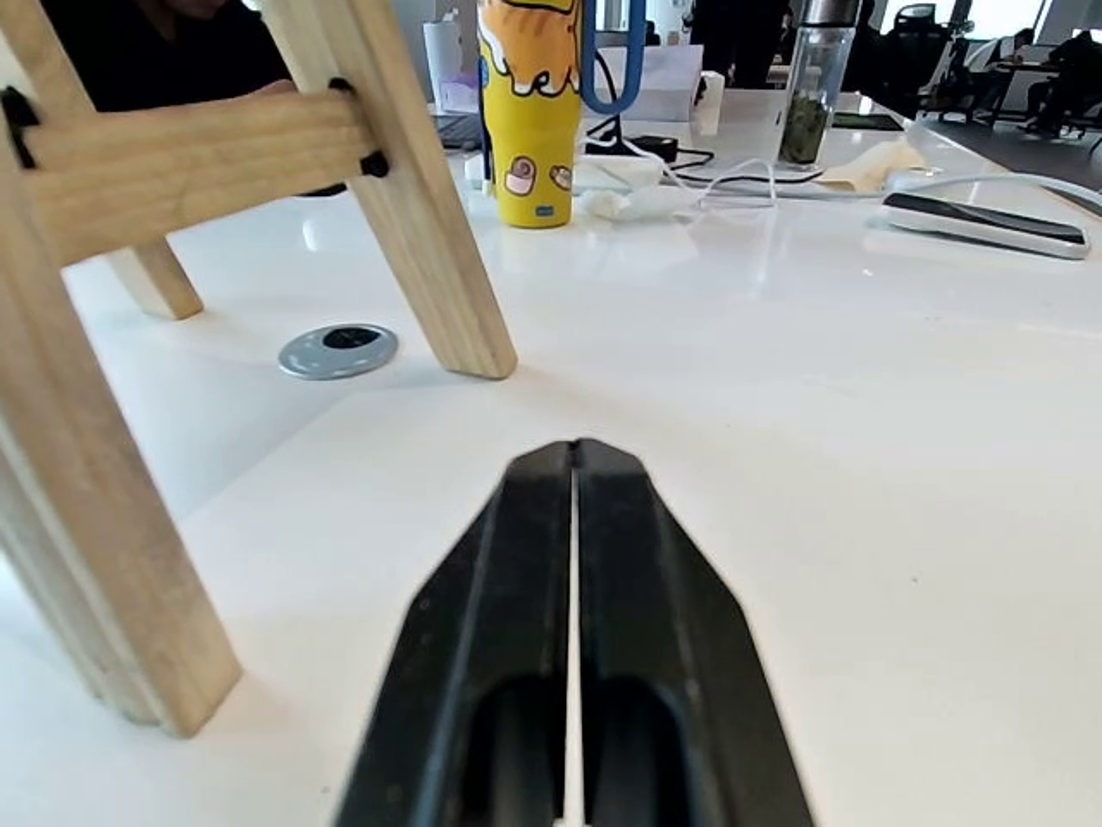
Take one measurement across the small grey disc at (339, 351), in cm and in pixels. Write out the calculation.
Actual span ≈ 6.0 cm
Endpoints: (278, 362), (396, 342)
Span in pixels = √((396 − 278)² + (362 − 342)²) = 120 px
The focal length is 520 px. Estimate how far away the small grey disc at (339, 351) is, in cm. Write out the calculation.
Distance = focal length × actual span / span in pixels = 520 × 6.0 / 120 = 26.0 cm
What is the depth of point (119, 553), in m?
0.103
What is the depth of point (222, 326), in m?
0.308
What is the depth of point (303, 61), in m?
0.171
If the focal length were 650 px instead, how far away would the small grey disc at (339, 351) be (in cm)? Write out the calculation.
Distance = focal length × actual span / span in pixels = 650 × 6.0 / 120 = 32.5 cm
